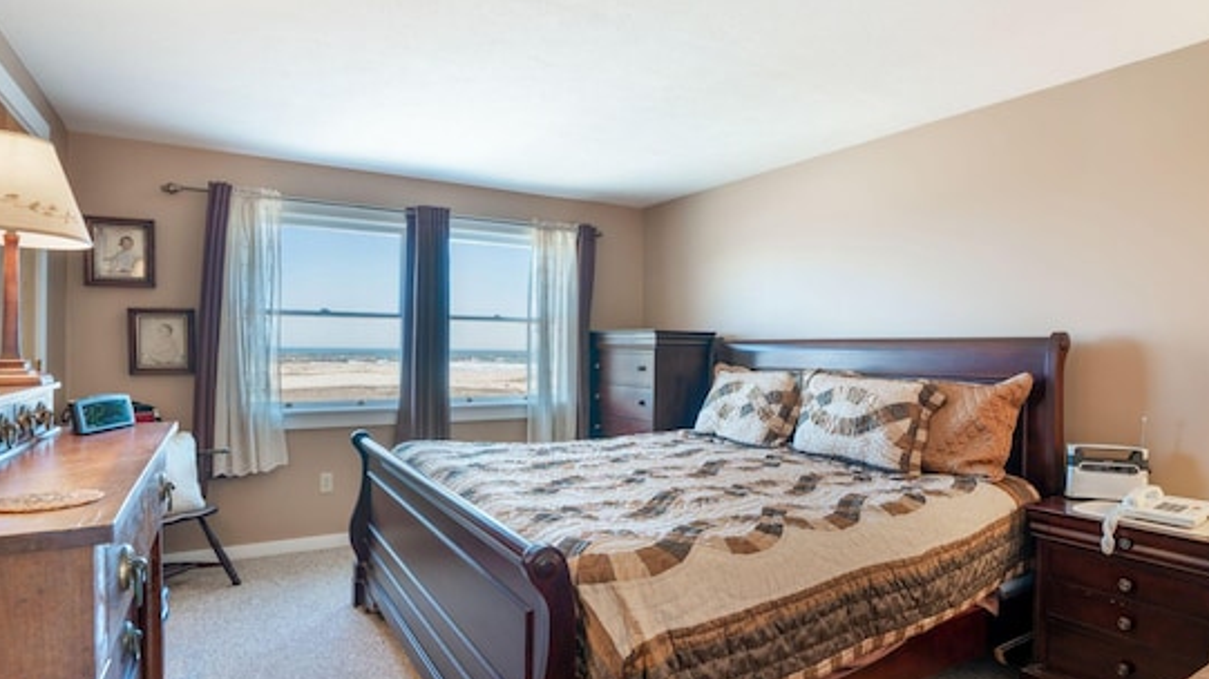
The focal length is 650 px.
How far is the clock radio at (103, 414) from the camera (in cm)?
166.9
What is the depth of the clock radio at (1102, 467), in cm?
234.0
